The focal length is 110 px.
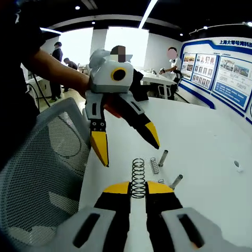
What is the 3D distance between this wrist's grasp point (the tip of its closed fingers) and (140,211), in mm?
132

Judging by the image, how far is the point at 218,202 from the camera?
16.9 cm

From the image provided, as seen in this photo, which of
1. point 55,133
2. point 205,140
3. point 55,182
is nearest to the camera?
point 55,182

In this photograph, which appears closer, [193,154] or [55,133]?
[55,133]

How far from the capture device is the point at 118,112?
0.235 m

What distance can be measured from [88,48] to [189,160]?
497.1 cm

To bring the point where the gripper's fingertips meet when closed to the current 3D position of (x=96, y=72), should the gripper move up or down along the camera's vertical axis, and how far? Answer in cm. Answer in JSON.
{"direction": "up", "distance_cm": 15.4}

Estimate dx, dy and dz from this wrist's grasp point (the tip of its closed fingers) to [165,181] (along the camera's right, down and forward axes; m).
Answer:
(0.083, 0.080, 0.131)

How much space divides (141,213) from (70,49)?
543.5cm

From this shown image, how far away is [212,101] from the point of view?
216.6cm

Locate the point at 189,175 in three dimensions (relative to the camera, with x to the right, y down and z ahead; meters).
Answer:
(0.183, 0.146, 0.264)

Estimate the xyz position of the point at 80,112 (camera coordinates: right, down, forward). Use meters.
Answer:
(-0.154, -0.043, 0.348)

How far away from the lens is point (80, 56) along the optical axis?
146.01 inches

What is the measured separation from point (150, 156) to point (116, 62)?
27.6 centimetres

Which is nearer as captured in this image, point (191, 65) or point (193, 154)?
point (193, 154)

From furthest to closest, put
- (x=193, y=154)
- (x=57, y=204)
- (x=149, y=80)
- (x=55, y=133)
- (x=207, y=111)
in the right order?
1. (x=149, y=80)
2. (x=207, y=111)
3. (x=193, y=154)
4. (x=55, y=133)
5. (x=57, y=204)

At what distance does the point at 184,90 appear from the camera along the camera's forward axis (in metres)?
3.546

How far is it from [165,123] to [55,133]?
1.524 ft

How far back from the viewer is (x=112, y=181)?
0.249 m

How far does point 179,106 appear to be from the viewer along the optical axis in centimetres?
75.3

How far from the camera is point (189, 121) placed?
559 mm

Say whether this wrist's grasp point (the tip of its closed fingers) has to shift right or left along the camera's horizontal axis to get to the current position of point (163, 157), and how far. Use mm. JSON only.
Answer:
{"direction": "right", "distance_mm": 81}

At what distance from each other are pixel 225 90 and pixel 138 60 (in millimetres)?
3344

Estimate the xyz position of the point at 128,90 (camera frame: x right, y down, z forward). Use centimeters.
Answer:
(0.3, -7.2, 21.5)

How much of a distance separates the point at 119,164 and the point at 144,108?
0.424m

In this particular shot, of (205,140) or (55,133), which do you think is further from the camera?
(205,140)

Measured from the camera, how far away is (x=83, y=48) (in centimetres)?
354.7
